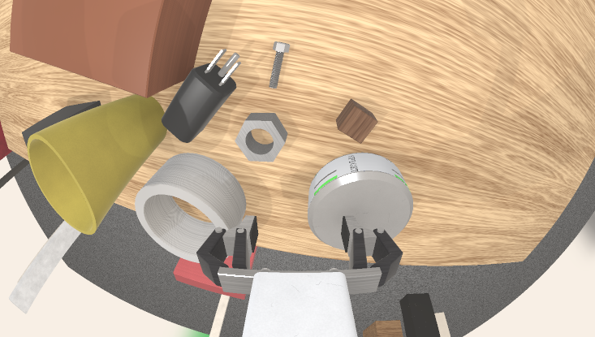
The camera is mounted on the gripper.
The can seen at x=358, y=196 — depth, in mm?
Answer: The can seen at x=358, y=196 sits about 160mm away.
The cube seen at x=355, y=121 nearer to the lens than the nut seen at x=257, y=148?
Answer: yep
Estimate the true distance between the can seen at x=358, y=196 and the cube seen at x=355, y=121. Measure in mm.
Answer: 53mm
Please give distance of the bolt seen at x=278, y=62 from the nut seen at x=257, y=148. Measure in mm.
Answer: Best guess: 66mm.
What is the depth value of the bolt seen at x=278, y=62, in mm?
Answer: Its depth is about 141mm.
How far apart are the surface at x=372, y=67 and the plug seen at x=200, y=98 in real space, point to point, in mm?
Answer: It comes to 115mm.
Which is the far one, the cup seen at x=94, y=157 or the plug seen at x=200, y=98?
Answer: Probably the plug.
